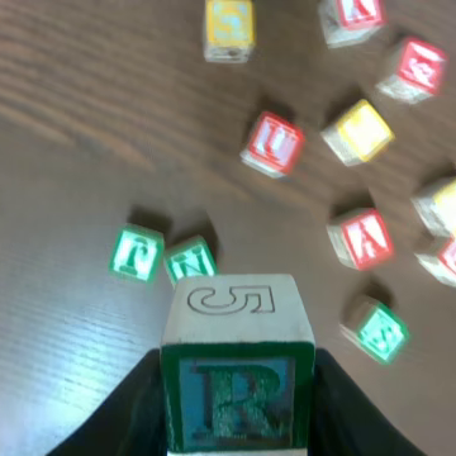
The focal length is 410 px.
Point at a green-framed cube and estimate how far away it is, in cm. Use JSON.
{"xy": [240, 336], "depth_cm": 7.9}
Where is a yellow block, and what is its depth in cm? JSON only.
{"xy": [231, 25], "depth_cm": 26.8}
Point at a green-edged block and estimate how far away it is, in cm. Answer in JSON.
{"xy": [141, 242], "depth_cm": 26.6}
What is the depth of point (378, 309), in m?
0.29
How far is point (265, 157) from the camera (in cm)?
27.5
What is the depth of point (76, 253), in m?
0.29
